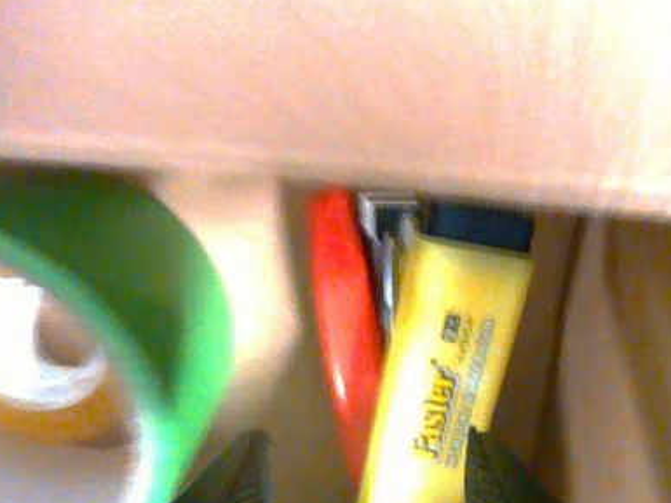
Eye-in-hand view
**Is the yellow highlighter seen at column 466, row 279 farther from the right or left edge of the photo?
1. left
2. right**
1.

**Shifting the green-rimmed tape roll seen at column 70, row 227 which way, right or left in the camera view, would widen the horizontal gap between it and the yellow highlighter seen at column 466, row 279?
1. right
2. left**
2.

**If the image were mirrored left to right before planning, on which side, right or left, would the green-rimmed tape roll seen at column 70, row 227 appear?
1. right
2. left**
1.

